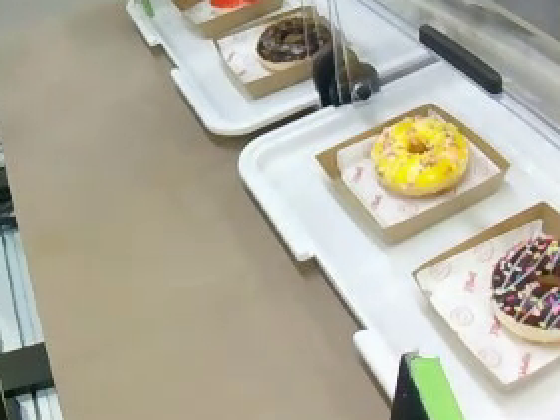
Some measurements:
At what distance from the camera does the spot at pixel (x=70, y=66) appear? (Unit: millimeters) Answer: I'd estimate 1030 millimeters.
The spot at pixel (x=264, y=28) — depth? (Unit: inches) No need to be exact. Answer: About 37 inches.
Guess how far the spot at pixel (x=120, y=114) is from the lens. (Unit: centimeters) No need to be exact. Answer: It's roughly 90 centimeters from the lens.
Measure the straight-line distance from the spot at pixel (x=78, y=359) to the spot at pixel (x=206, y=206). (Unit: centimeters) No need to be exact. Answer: My estimate is 21 centimeters.
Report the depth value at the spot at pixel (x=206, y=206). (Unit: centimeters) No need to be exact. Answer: It's roughly 74 centimeters from the lens.
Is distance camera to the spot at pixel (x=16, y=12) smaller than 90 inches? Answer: No.
